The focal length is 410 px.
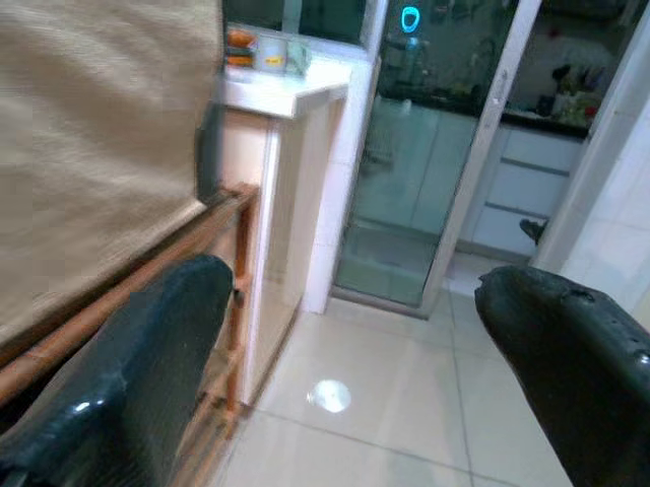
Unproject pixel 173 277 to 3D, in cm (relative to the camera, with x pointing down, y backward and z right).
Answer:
(0.8, -8.0, -3.0)

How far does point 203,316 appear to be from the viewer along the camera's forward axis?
0.089 meters

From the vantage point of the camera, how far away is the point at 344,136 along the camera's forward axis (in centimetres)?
110.7

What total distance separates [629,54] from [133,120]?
3.950 ft

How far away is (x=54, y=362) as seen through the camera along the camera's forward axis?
12.52 inches

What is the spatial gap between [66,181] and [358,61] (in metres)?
0.888

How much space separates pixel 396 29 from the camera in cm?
112.6

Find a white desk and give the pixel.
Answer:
[296, 91]

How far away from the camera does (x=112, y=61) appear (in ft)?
1.019

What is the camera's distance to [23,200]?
0.887ft

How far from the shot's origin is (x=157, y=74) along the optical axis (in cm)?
36.6

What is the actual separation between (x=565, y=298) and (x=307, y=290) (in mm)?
1241

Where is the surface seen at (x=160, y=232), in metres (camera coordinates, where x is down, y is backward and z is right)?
(-0.007, -0.447, -0.179)

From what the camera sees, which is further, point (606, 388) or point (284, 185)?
point (284, 185)

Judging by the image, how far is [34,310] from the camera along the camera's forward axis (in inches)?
11.97

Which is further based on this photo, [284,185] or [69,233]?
[284,185]

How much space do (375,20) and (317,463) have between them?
1.072 metres

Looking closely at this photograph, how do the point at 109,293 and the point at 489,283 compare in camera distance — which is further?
the point at 109,293
